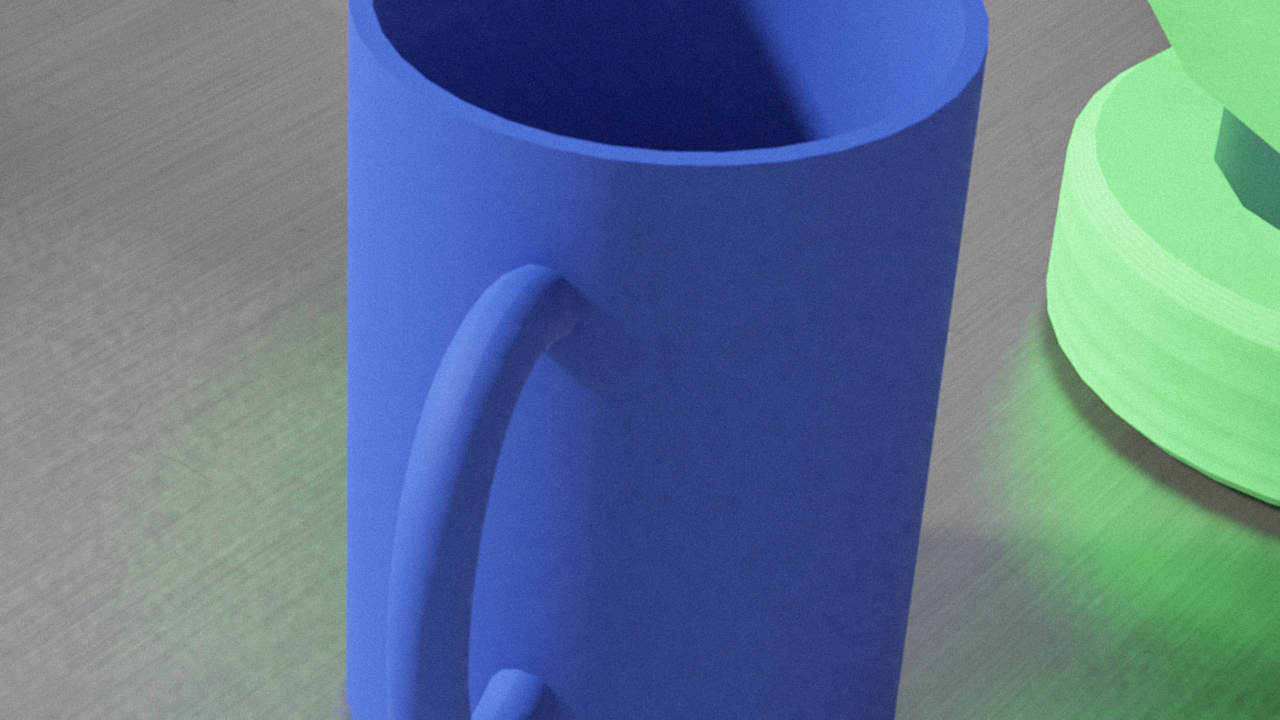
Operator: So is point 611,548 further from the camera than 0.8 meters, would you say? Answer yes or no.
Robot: no
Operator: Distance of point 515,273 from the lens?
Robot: 0.357 meters
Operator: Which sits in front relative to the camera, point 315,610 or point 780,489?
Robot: point 780,489
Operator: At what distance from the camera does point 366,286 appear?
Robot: 0.388 meters
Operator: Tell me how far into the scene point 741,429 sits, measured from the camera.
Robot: 0.373 meters
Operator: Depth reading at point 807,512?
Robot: 0.386 meters
